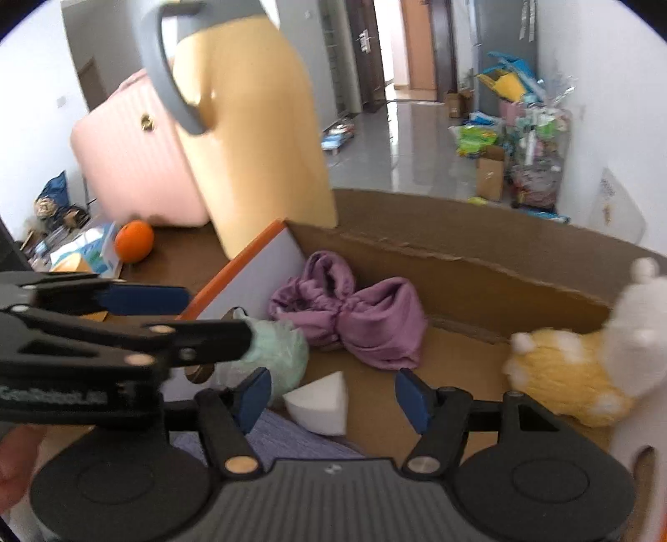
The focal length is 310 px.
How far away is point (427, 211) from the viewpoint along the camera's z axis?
353mm

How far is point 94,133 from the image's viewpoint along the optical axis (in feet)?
1.004

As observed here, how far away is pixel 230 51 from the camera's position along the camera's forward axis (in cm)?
17.8

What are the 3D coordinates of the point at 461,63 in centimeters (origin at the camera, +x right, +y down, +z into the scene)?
(161.7, -300.3, 286.1)

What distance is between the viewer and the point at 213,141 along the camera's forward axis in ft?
0.735

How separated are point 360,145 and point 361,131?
460 mm

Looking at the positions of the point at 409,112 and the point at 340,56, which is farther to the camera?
the point at 409,112

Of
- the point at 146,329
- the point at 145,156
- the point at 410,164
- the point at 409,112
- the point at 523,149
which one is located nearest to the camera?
the point at 146,329

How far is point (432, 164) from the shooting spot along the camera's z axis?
2.178m

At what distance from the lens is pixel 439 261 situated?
206 mm

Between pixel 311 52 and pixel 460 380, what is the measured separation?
3.114 m

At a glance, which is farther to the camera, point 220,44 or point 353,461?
point 220,44

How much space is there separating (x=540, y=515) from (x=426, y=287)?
0.196m

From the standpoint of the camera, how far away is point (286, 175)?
0.261 metres

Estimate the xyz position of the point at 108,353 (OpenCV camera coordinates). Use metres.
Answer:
(-0.063, 0.015, 0.069)

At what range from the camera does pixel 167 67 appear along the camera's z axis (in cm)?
14.9

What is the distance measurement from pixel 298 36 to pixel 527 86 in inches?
74.63

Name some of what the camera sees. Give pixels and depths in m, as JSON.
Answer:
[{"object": "purple cloth bow", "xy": [354, 313], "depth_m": 0.207}, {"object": "orange cardboard box", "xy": [492, 267], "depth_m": 0.187}, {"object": "white foam wedge", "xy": [318, 402], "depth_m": 0.184}]
